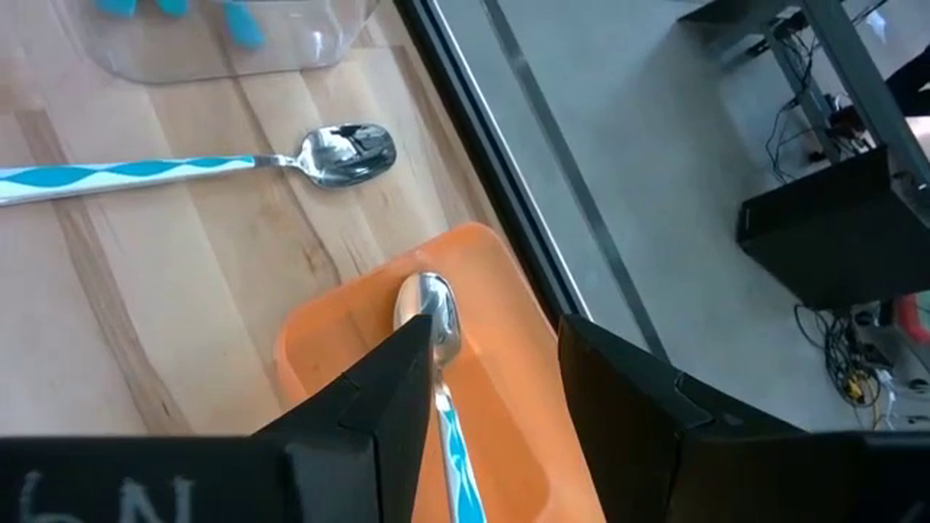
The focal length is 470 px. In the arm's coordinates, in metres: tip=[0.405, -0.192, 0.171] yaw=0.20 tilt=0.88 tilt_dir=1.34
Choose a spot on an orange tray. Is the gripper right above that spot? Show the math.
Orange tray: pixel (502, 375)
Spot straight below the gripper: (337, 408)
Gap right in the picture ≈ 0.098 m
Gap up in the picture ≈ 0.023 m
Picture right, in the arm's axes = (cos(yaw), sin(yaw)) = (cos(0.20), sin(0.20)) = (0.980, 0.199)
Picture up, in the arm's axes = (-sin(yaw), cos(yaw)) = (-0.199, 0.980)
Move = gap right × picture right + gap up × picture up = 0.098 × (0.980, 0.199) + 0.023 × (-0.199, 0.980) = (0.091, 0.042) m
New position = tip + move = (0.405, -0.192) + (0.091, 0.042) = (0.496, -0.150) m
Length of the move = √(0.091² + 0.042²) = 0.100 m
Lined up (within 0.02 m)? 0.100 ≥ 0.02, so no
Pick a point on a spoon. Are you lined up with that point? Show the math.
Spoon: pixel (346, 154)
Spot straight below the gripper: (337, 408)
Gap right in the picture ≈ -0.016 m
Gap up in the picture ≈ 0.139 m
Picture right, in the arm's axes = (cos(yaw), sin(yaw)) = (cos(0.20), sin(0.20)) = (0.980, 0.199)
Picture up, in the arm's axes = (-sin(yaw), cos(yaw)) = (-0.199, 0.980)
Move = gap right × picture right + gap up × picture up = -0.016 × (0.980, 0.199) + 0.139 × (-0.199, 0.980) = (-0.043, 0.133) m
New position = tip + move = (0.405, -0.192) + (-0.043, 0.133) = (0.362, -0.059) m
Length of the move = √((-0.043)² + 0.133²) = 0.140 m
Lined up (within 0.02 m)? 0.140 ≥ 0.02, so no
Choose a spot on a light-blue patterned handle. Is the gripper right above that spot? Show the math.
Light-blue patterned handle: pixel (44, 182)
Spot straight below the gripper: (337, 408)
Gap right in the picture ≈ -0.145 m
Gap up in the picture ≈ 0.086 m
Picture right, in the arm's axes = (cos(yaw), sin(yaw)) = (cos(0.20), sin(0.20)) = (0.980, 0.199)
Picture up, in the arm's axes = (-sin(yaw), cos(yaw)) = (-0.199, 0.980)
Move = gap right × picture right + gap up × picture up = -0.145 × (0.980, 0.199) + 0.086 × (-0.199, 0.980) = (-0.159, 0.055) m
New position = tip + move = (0.405, -0.192) + (-0.159, 0.055) = (0.246, -0.137) m
Length of the move = √((-0.159)² + 0.055²) = 0.168 m
Lined up (within 0.02 m)? 0.168 ≥ 0.02, so no
